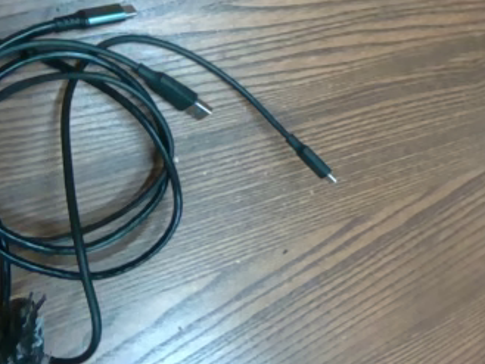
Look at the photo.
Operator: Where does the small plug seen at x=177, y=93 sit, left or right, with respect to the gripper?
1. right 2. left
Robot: 2
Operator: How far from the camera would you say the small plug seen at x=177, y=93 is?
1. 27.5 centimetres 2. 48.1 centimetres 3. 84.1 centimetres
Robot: 1
